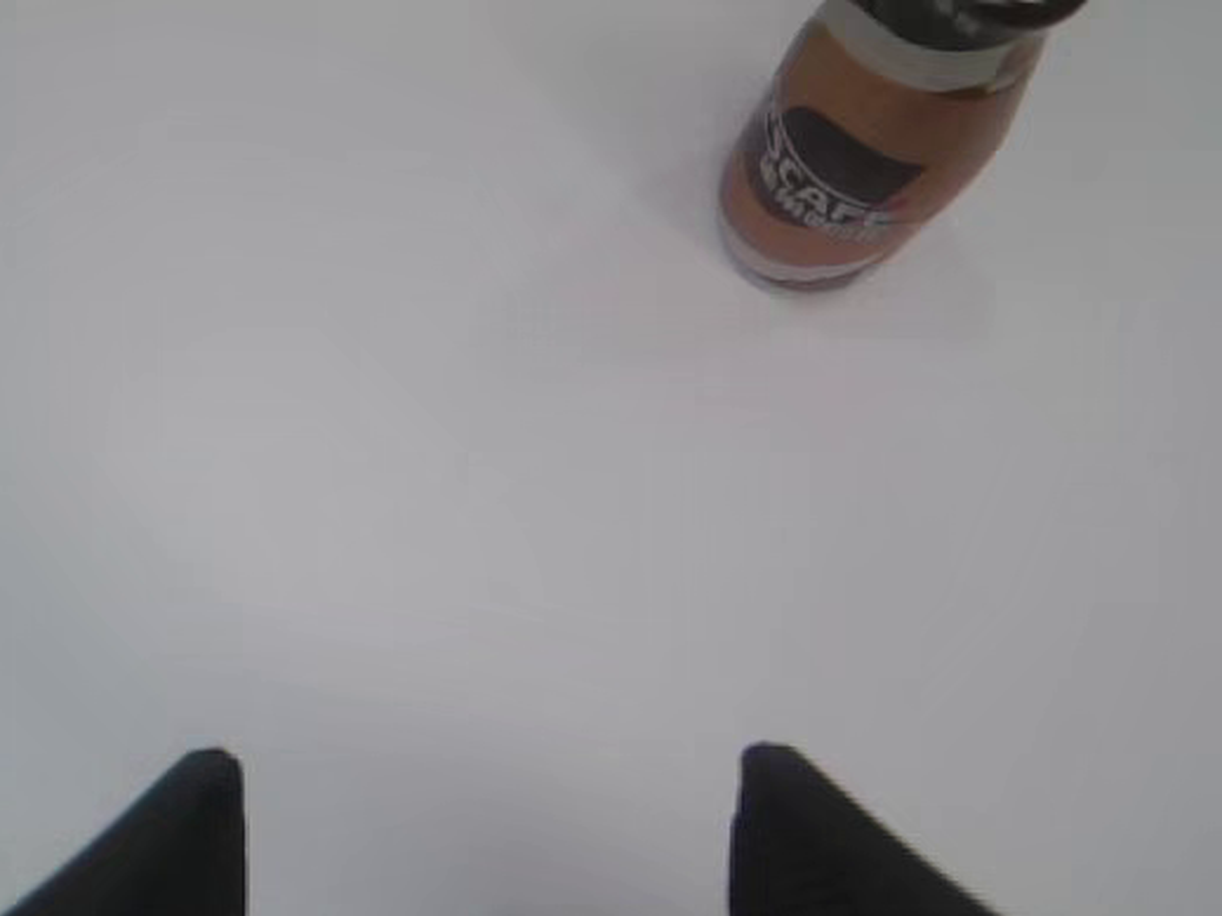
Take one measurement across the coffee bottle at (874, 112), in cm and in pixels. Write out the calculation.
Actual size ≈ 5.3 cm
Opposite edges: (784, 59), (978, 174)
Size in pixels = √((978 - 784)² + (174 - 59)²) = 226 px
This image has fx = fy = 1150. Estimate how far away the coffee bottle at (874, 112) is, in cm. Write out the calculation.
Distance = focal length · actual size / size in pixels = 1150 · 5.3 / 226 = 27.0 cm
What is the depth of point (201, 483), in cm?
33.4
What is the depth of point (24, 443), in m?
0.34
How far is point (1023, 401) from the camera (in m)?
0.35
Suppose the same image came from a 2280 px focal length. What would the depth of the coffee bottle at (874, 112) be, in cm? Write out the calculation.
Distance = focal length · actual size / size in pixels = 2280 · 5.3 / 226 = 53.5 cm
